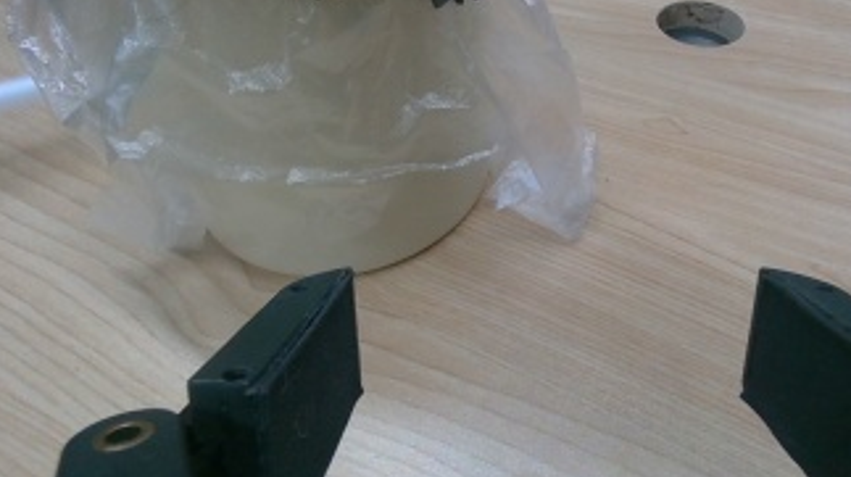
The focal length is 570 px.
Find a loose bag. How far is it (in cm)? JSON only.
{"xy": [546, 148], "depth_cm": 21.0}
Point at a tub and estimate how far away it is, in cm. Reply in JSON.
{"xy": [343, 198], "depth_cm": 17.1}
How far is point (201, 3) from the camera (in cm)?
12.7
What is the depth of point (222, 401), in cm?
6.6
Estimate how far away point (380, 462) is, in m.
0.179
